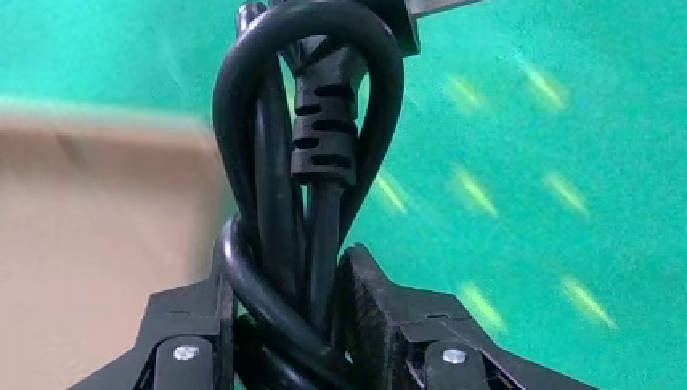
Question: Are the camera and the spot at pixel x=605, y=193 separated by more than 50 cm?
A) No
B) Yes
Answer: A)

Question: Would the spot at pixel x=275, y=349 be farther from the viewpoint than the spot at pixel x=644, y=114?
A) Yes
B) No
Answer: B)

Question: Estimate the distance from the camera to the spot at pixel x=178, y=300.
A) 13.0 cm
B) 8.4 cm
Answer: A)

Question: Depth of the spot at pixel x=53, y=291 from the viewer?
A) 22.3 cm
B) 34.1 cm
Answer: B)

Question: I need to know which is nearer the camera, the spot at pixel x=134, y=183 or the spot at pixel x=299, y=26.
A) the spot at pixel x=299, y=26
B) the spot at pixel x=134, y=183
Answer: A)

